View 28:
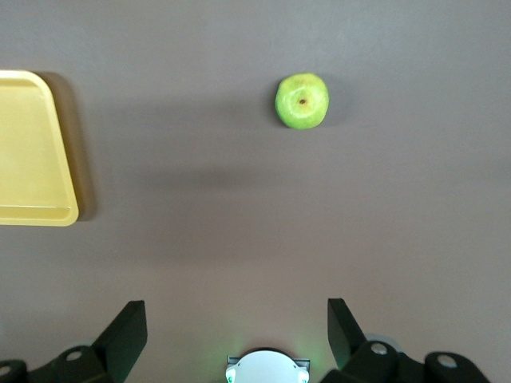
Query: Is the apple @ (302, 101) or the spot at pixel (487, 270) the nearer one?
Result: The apple @ (302, 101).
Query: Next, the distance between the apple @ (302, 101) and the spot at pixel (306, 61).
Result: 8.6 centimetres.
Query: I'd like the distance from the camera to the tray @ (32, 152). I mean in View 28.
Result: 53.1 centimetres.
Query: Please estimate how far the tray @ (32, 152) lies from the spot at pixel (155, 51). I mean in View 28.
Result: 28.4 centimetres.
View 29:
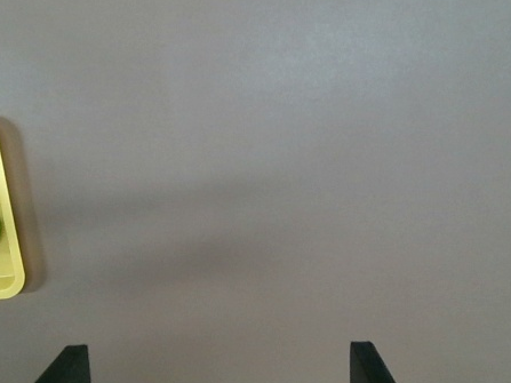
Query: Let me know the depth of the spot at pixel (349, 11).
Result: 58.1 centimetres.
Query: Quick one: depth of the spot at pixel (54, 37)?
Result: 59.8 centimetres.
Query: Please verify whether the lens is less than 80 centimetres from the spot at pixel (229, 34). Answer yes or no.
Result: Yes.
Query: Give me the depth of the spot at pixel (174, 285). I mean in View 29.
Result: 65.7 centimetres.
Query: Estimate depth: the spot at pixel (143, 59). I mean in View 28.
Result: 47.0 centimetres.
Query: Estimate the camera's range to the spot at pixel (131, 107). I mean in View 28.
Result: 49.9 centimetres.
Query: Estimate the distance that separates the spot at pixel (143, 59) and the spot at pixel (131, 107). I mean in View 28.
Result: 7.6 centimetres.
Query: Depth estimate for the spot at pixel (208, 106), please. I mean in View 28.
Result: 49.1 centimetres.
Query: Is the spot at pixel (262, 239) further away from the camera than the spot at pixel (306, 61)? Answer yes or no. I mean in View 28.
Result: Yes.
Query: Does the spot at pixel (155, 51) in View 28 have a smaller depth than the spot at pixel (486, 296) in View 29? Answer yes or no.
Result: Yes.
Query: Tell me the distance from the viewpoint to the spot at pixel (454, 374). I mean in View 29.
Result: 66.9 centimetres.
